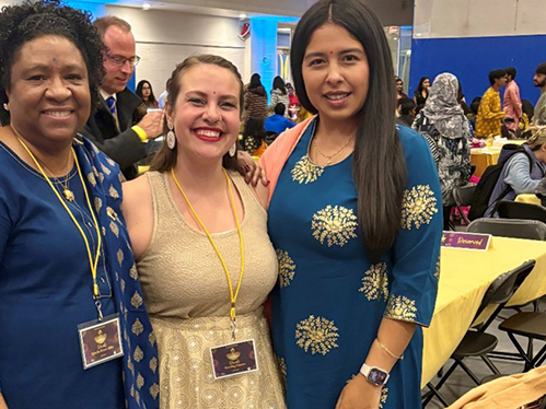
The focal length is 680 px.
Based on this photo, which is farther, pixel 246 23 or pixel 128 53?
pixel 246 23

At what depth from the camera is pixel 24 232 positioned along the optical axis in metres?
1.29

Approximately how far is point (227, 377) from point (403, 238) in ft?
1.71

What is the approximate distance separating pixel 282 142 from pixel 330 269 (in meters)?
0.38

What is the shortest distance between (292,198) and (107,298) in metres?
0.52

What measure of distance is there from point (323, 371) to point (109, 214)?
64 centimetres

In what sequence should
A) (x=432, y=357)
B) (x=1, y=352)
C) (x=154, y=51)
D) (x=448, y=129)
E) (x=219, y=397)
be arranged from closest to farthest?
(x=1, y=352) < (x=219, y=397) < (x=432, y=357) < (x=448, y=129) < (x=154, y=51)

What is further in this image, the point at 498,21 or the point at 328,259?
the point at 498,21

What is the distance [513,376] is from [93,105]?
5.65ft

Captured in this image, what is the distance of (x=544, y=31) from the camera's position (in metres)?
14.1

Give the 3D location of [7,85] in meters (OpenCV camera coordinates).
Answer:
(-0.54, -0.24, 1.34)

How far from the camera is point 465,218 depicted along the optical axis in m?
6.23

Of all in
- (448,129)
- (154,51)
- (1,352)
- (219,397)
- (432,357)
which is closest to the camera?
(1,352)

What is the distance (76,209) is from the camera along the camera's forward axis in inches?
54.9

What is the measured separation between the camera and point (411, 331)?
1.64 m

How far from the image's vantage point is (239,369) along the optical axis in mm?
1596

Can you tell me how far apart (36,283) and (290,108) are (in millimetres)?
11192

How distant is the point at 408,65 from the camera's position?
16.9 meters

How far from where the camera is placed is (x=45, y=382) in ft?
4.37

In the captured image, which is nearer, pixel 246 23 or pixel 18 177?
pixel 18 177

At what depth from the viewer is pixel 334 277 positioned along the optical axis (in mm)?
1640

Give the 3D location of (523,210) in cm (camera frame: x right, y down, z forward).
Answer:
(174, 4, 496)

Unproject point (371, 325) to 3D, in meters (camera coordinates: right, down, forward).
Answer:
(0.23, 0.29, 1.67)
